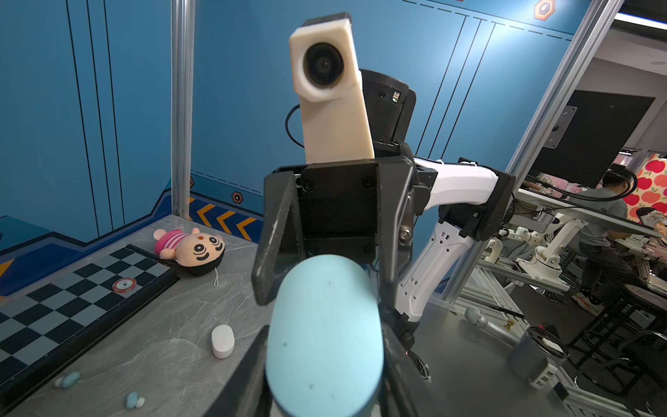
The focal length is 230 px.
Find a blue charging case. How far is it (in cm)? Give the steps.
Position in the image: (325, 351)
Opposite edges: (268, 335), (381, 335)
Span in pixels = 381 − 268 = 113 px
Real span ≈ 3.9 cm
Distance = focal length × real span / span in pixels = 230 × 3.9 / 113 = 7.9 cm
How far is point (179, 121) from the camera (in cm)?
76.9
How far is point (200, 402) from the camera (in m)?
0.39
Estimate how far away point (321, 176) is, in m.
0.16
